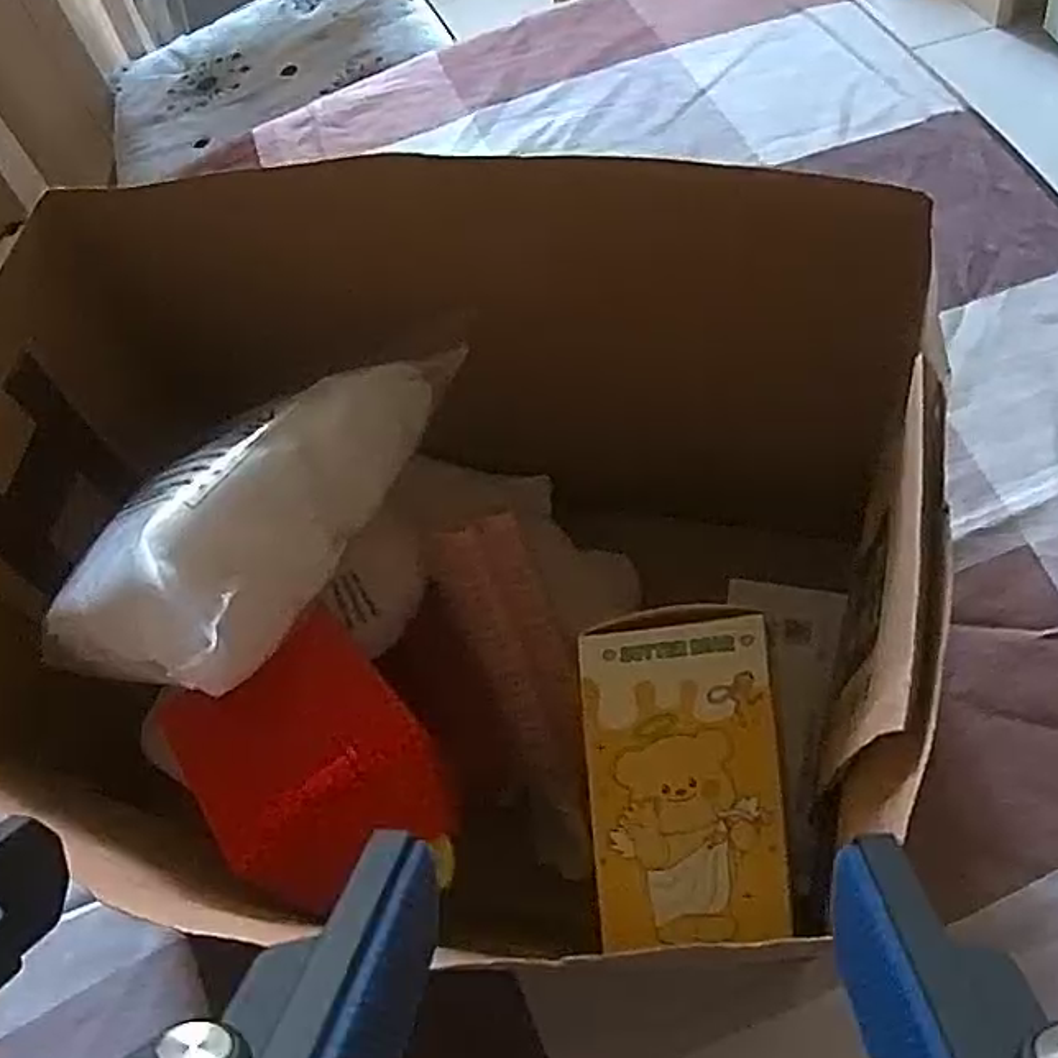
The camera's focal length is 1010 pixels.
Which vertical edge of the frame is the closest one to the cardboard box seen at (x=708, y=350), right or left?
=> right
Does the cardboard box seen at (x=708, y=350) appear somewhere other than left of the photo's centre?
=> yes
